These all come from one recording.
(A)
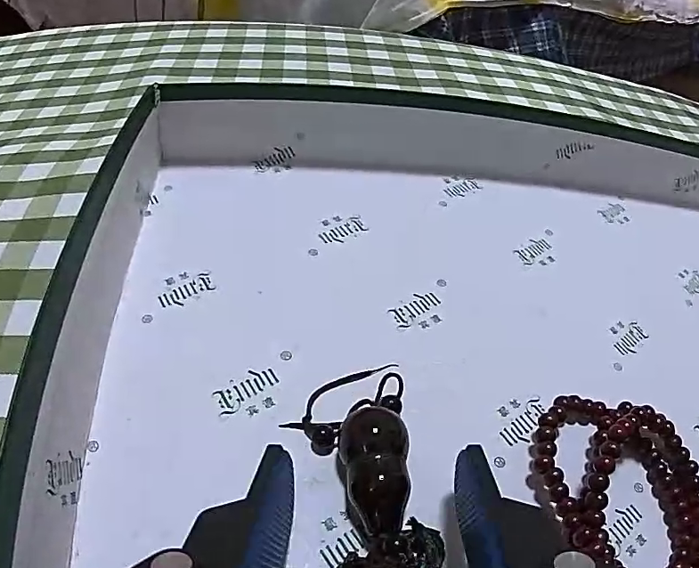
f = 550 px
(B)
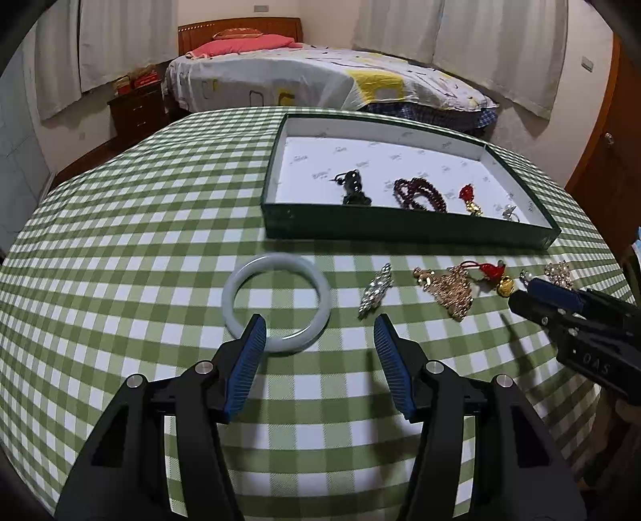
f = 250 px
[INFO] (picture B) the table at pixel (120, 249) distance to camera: 17.2 centimeters
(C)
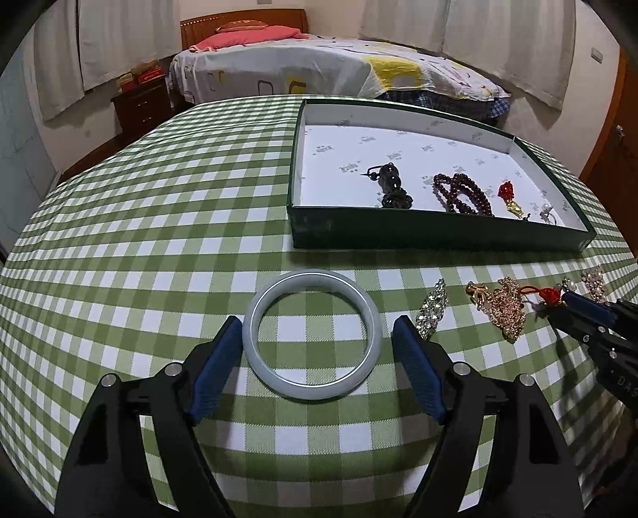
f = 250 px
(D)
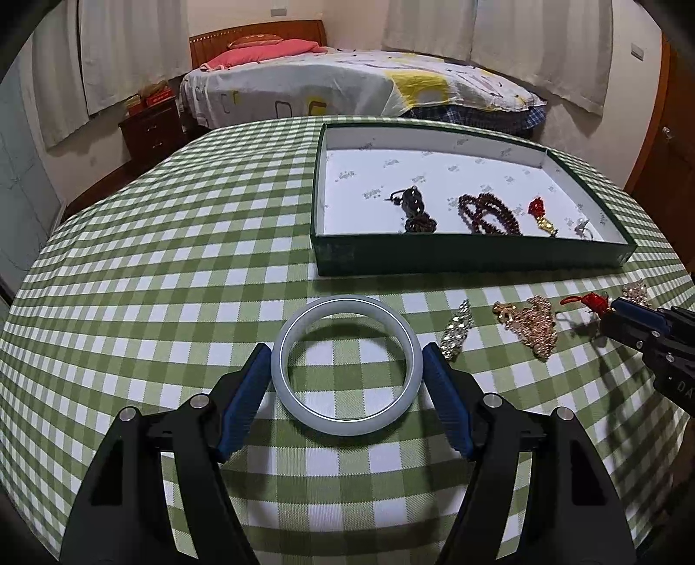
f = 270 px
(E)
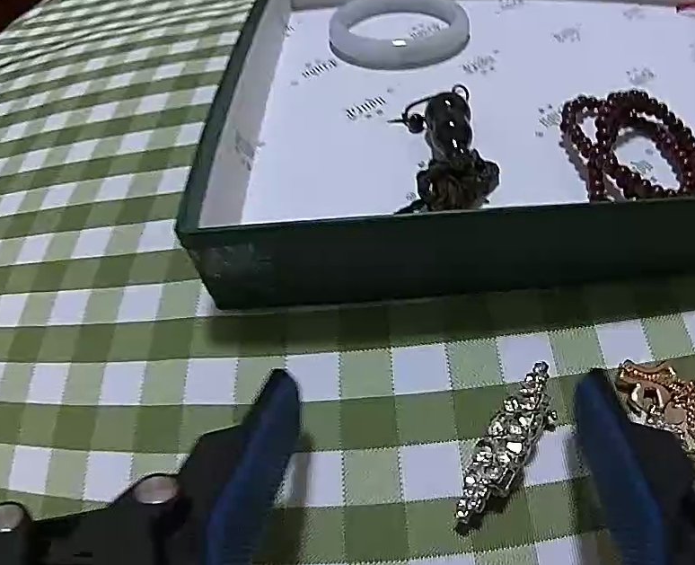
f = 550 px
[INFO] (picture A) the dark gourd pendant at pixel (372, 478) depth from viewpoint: 11.8 centimeters
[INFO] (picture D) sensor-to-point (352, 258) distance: 15.8 centimeters
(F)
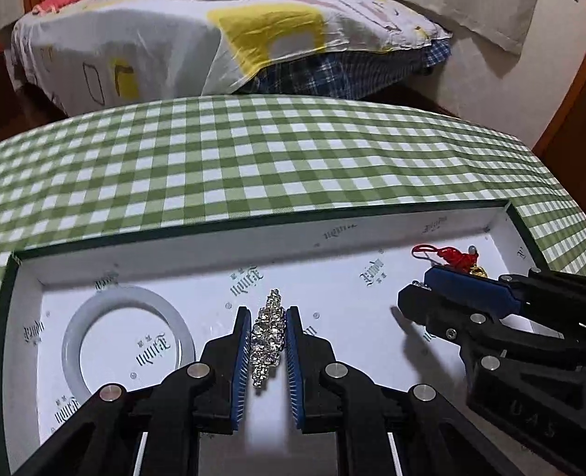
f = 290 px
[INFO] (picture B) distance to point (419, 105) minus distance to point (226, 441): 56.4 centimeters
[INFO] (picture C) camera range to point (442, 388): 6.4 centimeters
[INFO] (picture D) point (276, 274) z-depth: 17.4 centimeters
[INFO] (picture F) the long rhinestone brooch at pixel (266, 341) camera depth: 12.2 centimeters
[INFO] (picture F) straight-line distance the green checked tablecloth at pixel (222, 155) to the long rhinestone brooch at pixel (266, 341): 16.3 centimeters
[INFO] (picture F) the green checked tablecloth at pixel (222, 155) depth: 22.8 centimeters
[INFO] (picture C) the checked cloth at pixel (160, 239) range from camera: 15.9 centimeters
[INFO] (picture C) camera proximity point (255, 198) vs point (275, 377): point (275, 377)
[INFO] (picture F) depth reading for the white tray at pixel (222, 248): 13.5 centimeters
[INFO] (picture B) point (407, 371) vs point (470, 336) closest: point (407, 371)
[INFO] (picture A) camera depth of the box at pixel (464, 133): 21.7 centimeters
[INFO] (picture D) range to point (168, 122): 135.7 centimeters
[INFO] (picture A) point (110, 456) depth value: 12.6 centimeters
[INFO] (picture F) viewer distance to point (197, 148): 22.9 centimeters
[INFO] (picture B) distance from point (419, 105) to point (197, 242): 81.2 centimeters
